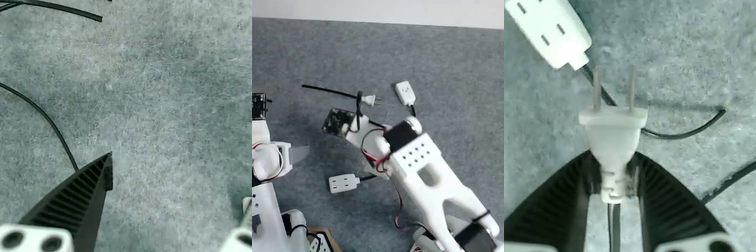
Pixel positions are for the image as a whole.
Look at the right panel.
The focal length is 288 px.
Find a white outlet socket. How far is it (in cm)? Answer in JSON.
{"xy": [549, 21], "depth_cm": 16.8}
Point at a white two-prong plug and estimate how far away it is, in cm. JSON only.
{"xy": [613, 135], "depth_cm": 11.3}
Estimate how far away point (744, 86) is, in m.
0.210
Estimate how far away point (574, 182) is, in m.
0.103
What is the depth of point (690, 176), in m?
0.227
